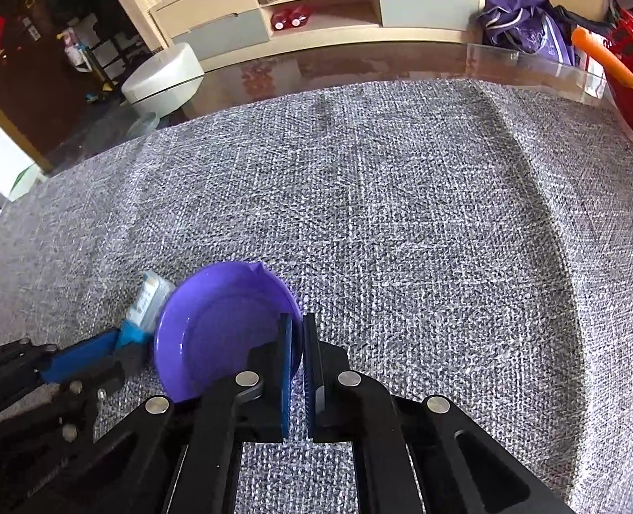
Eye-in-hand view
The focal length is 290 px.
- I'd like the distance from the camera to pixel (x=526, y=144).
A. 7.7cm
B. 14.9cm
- B.
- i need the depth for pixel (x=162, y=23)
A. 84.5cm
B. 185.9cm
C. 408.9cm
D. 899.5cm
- A.
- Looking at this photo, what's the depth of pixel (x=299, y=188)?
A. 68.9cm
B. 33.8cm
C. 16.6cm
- C.
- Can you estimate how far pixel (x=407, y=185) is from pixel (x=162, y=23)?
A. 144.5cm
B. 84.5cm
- A.
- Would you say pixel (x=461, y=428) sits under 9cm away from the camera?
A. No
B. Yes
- B.
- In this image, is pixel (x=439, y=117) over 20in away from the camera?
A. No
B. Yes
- A.
